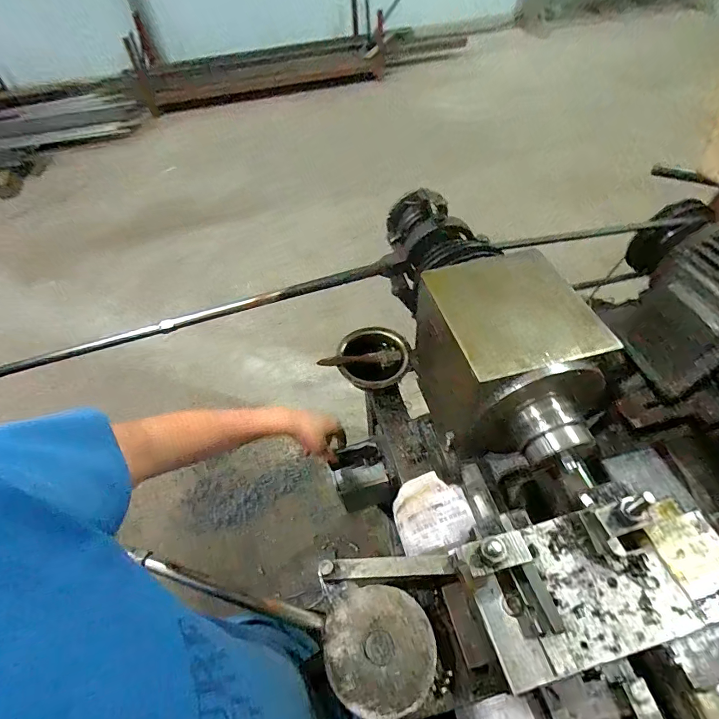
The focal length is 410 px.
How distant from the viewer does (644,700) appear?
1.141ft

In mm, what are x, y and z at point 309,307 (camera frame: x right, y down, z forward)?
(-222, -232, 1834)

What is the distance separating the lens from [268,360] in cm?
182.1

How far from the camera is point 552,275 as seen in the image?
1.553 ft

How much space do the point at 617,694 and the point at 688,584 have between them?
0.12 m

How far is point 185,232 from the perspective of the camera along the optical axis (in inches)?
100.76

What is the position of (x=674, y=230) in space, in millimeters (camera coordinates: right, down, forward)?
(483, -198, 632)

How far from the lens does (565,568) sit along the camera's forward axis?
37.9cm

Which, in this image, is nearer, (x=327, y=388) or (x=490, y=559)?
(x=490, y=559)

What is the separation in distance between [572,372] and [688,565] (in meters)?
0.23

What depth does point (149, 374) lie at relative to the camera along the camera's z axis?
1.83m

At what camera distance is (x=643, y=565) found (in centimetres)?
37.4

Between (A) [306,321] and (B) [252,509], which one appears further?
(A) [306,321]

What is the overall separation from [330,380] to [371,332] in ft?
2.96

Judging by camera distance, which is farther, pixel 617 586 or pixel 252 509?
pixel 252 509

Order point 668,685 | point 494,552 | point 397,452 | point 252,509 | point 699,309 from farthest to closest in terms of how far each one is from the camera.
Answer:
point 252,509, point 397,452, point 699,309, point 668,685, point 494,552

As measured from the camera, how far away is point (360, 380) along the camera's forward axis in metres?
0.71

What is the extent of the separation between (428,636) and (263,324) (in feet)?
5.31

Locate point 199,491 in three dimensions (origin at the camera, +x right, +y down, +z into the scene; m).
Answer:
(-0.552, 0.457, 1.426)

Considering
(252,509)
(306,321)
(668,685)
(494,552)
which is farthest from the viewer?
(306,321)

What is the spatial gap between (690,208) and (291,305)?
4.750ft

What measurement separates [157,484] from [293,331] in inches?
31.43

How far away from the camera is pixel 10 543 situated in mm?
217
